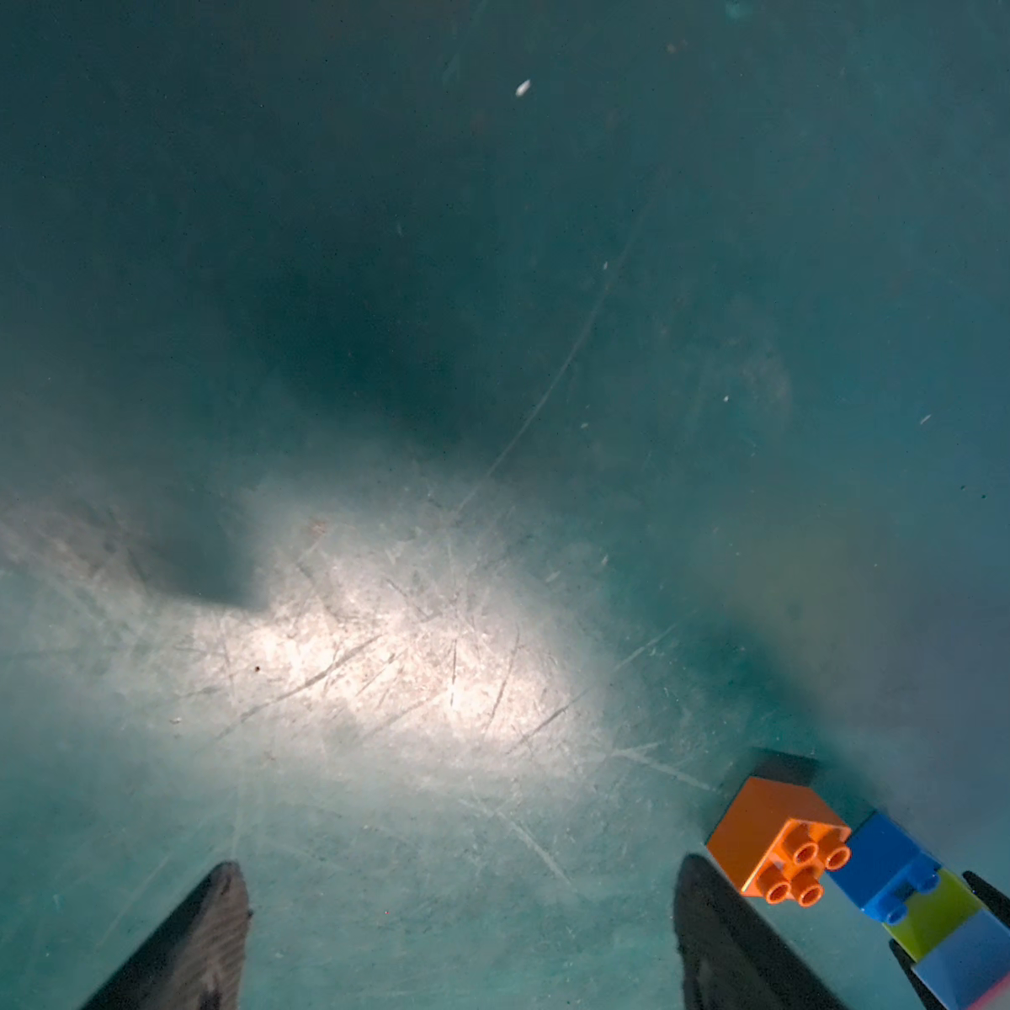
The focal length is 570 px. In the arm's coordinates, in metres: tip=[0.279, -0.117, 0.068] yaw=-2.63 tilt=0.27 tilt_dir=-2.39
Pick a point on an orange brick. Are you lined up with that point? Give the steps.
Orange brick: pixel (775, 845)
Going straight down, the gripper lands at: (405, 660)
Gap right in the picture ~ 0.114 m
Gap up in the picture ~ -0.074 m
Picture right, in the arm's axes = (cos(yaw), sin(yaw)) = (cos(-2.63), sin(-2.63)) = (-0.872, -0.490)
Picture up, in the arm's axes = (-sin(yaw), cos(yaw)) = (0.490, -0.872)
Move = gap right * picture right + gap up * picture up = 0.114 * (-0.872, -0.490) + (-0.074) * (0.490, -0.872) = (-0.136, 0.009) m
New position = tip + move = (0.279, -0.117) + (-0.136, 0.009) = (0.143, -0.108) m
Length of the move = sqrt((-0.136)**2 + 0.009**2) = 0.136 m
Lined up (within 0.02 m)? 0.136 >= 0.02, so no
